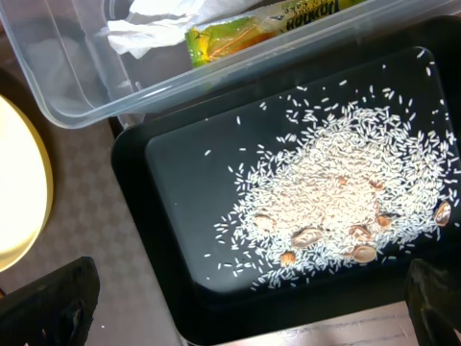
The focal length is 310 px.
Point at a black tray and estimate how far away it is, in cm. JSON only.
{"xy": [222, 313], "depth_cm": 28.5}
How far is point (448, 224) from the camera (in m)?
0.26
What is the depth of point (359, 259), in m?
0.27
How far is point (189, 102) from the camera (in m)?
0.25
